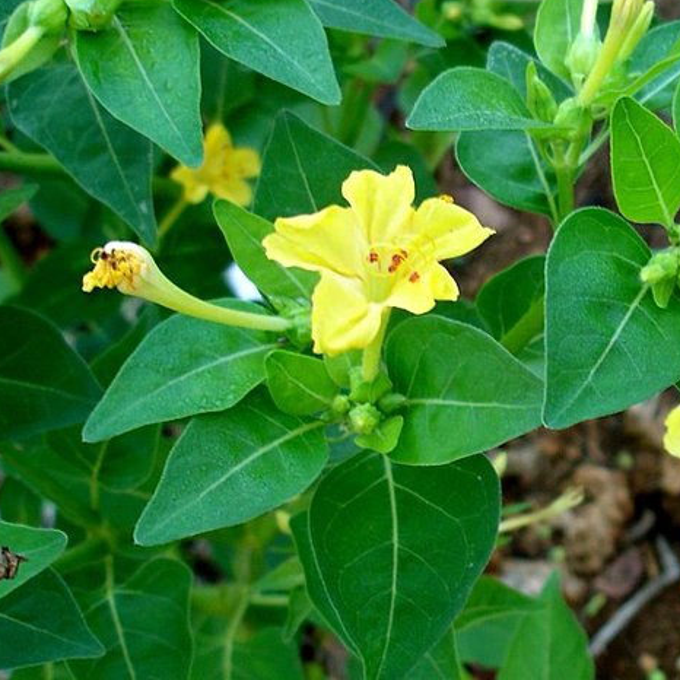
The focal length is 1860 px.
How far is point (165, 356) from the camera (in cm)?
31.1
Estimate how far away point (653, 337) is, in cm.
30.2
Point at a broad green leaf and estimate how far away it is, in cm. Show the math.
Position in the image: (607, 324)
Edges: (596, 210), (616, 409)
Size in pixels = sqrt((616 - 596)**2 + (409 - 210)**2) = 200 px
True size ~ 3.2 cm
Distance from the camera = focal length * true size / size in pixels = 1860 * 3.2 / 200 = 29.8 cm
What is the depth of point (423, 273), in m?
0.293
